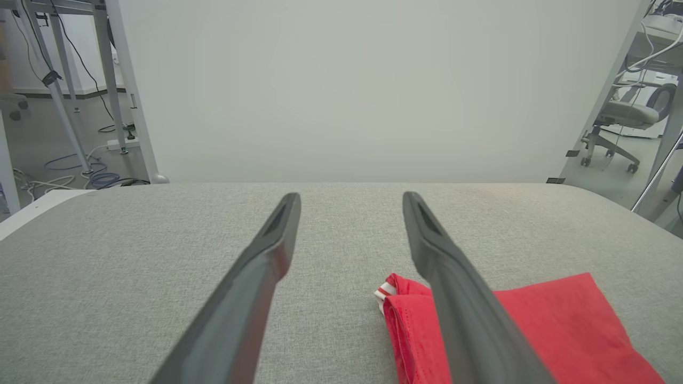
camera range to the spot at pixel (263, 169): 72cm
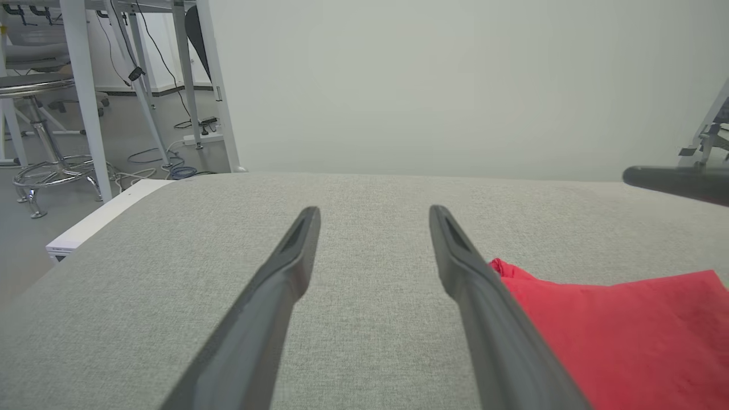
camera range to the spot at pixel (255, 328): 6cm
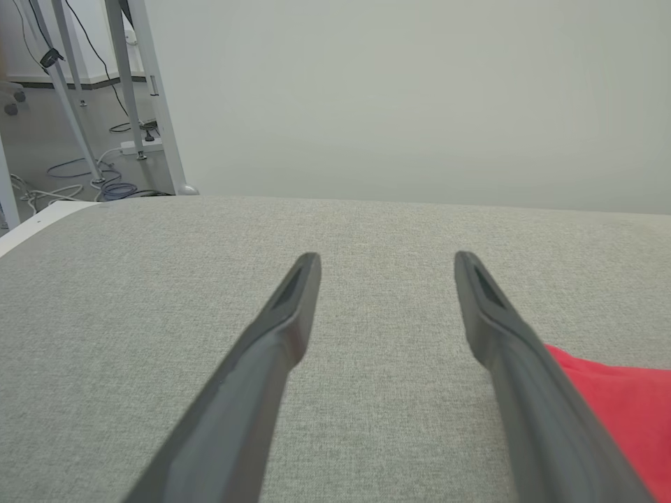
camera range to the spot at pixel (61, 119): 201cm
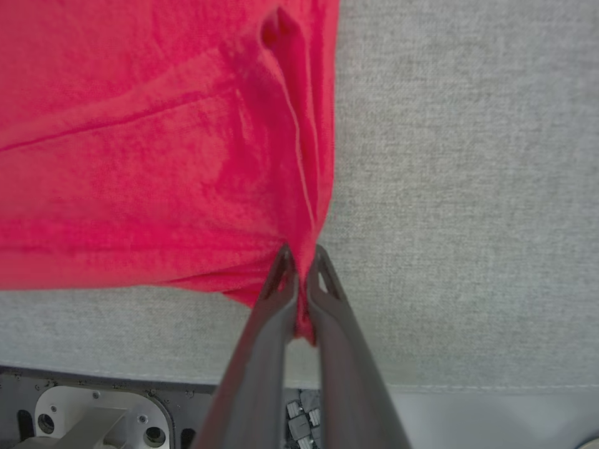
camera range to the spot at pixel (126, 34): 10cm
